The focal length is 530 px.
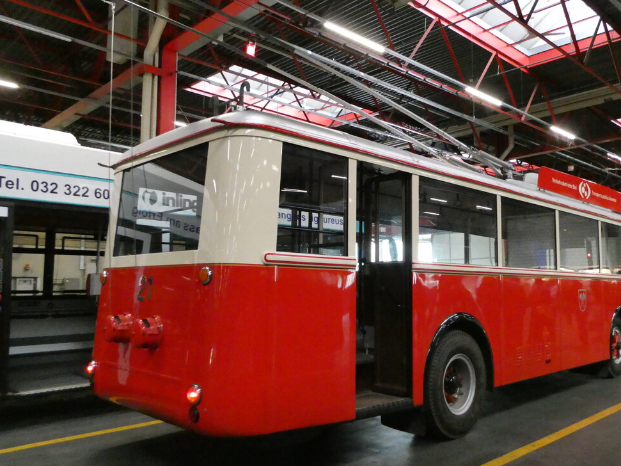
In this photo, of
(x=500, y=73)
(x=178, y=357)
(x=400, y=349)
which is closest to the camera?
(x=178, y=357)

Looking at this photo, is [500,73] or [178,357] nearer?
[178,357]

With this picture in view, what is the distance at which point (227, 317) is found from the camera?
3.63m

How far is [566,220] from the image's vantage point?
7362mm

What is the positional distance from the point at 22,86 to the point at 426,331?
11.1 meters

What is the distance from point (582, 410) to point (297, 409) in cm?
454

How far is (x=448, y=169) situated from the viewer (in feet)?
17.9

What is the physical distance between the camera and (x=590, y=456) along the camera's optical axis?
15.8 feet

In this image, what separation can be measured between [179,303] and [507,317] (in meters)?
3.90

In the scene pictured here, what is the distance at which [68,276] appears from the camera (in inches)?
322

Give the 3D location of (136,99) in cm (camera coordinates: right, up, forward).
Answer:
(-457, 351, 1408)

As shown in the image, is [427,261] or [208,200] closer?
[208,200]

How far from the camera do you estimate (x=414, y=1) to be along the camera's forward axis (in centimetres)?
965

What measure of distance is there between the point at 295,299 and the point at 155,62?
8087mm

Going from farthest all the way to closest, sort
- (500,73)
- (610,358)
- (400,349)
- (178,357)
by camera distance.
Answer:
(500,73) → (610,358) → (400,349) → (178,357)

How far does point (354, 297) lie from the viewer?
435 cm

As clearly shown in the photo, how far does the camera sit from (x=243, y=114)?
12.7 ft

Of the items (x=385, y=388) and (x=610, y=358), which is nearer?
(x=385, y=388)

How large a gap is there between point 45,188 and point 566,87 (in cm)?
1371

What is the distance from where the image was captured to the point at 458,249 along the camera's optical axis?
5.52 m

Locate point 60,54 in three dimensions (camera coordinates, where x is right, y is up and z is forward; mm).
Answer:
(-5904, 4225, 12714)

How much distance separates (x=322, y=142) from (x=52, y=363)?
18.5 feet

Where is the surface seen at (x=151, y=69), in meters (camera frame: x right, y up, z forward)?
(-3.06, 3.16, 10.34)
